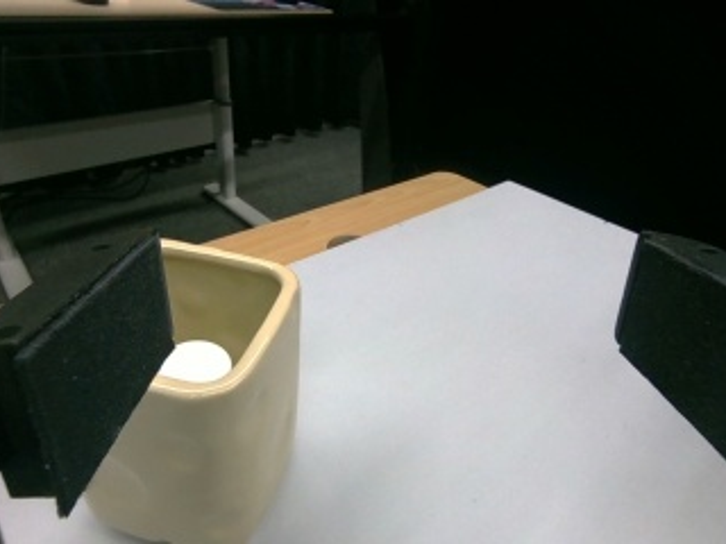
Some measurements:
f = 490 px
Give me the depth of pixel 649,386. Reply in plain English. The distance between the lens and pixel 649,386 is 32.3 cm.
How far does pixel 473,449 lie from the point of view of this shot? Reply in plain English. Seen from the camera, pixel 473,449 lies at a depth of 27.0 cm.
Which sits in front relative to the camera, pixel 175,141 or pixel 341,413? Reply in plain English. When pixel 175,141 and pixel 341,413 are compared by distance to the camera, the closer is pixel 341,413.
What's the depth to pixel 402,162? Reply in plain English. The estimated depth of pixel 402,162 from the camera is 150.0 cm.
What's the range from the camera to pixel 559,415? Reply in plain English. The range from the camera to pixel 559,415 is 29.5 cm.
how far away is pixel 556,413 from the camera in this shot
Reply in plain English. Pixel 556,413 sits 29.7 cm from the camera.
